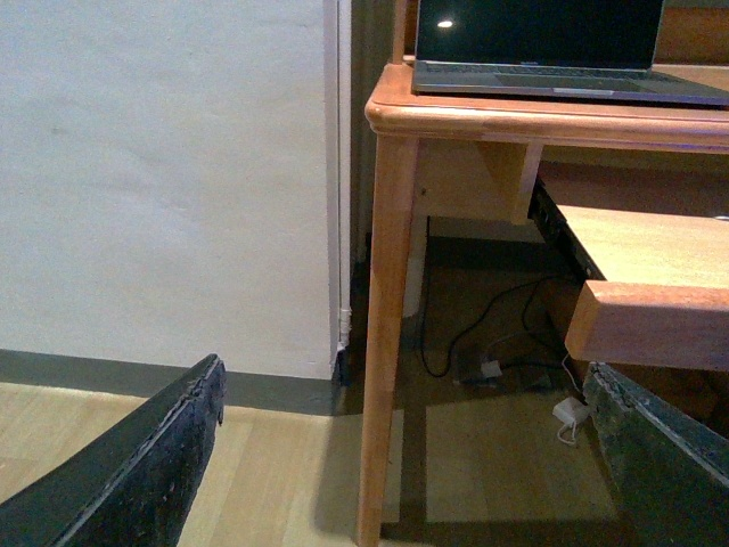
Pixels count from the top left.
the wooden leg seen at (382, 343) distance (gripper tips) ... 43.4 centimeters
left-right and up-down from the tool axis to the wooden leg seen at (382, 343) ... right by 1.3 centimeters, then down by 26.1 centimeters
